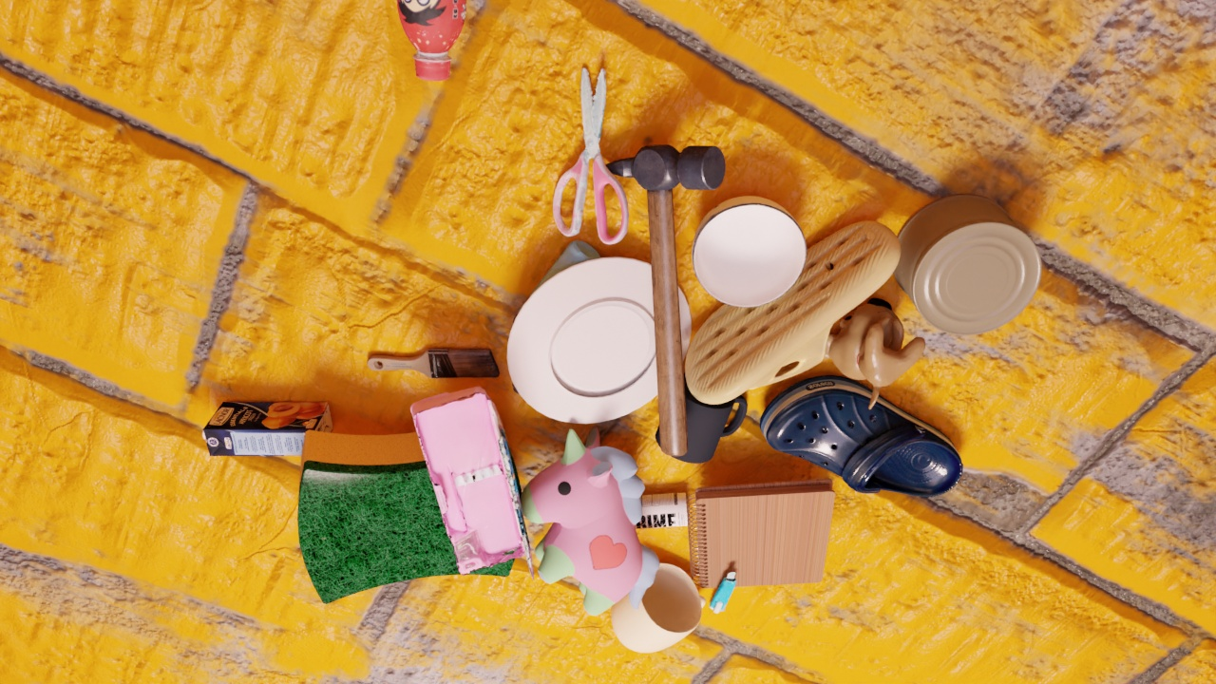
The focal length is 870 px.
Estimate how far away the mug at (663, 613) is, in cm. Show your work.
Edge pixels: (619, 642), (691, 577)
Real size ≈ 12.5 cm
Size in the image = √((691 - 619)² + (642 - 577)²) = 97 px
Depth = focal length · real size / size in the image = 870 · 12.5 / 97 = 112.1 cm
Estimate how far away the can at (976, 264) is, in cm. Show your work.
Edge pixels: (894, 270), (1041, 269)
Real size ≈ 14.9 cm
Size in the image = √((1041 - 894)² + (270 - 269)²) = 147 px
Depth = focal length · real size / size in the image = 870 · 14.9 / 147 = 88.2 cm
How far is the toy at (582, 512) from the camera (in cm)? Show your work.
Edge pixels: (570, 430), (606, 610)
Real size ≈ 21.4 cm
Size in the image = √((606 - 570)² + (610 - 430)²) = 184 px
Depth = focal length · real size / size in the image = 870 · 21.4 / 184 = 101.2 cm
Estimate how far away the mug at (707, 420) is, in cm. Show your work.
Edge pixels: (686, 387), (676, 458)
Real size ≈ 8.3 cm
Size in the image = √((686 - 676)² + (458 - 387)²) = 72 px
Depth = focal length · real size / size in the image = 870 · 8.3 / 72 = 100.3 cm
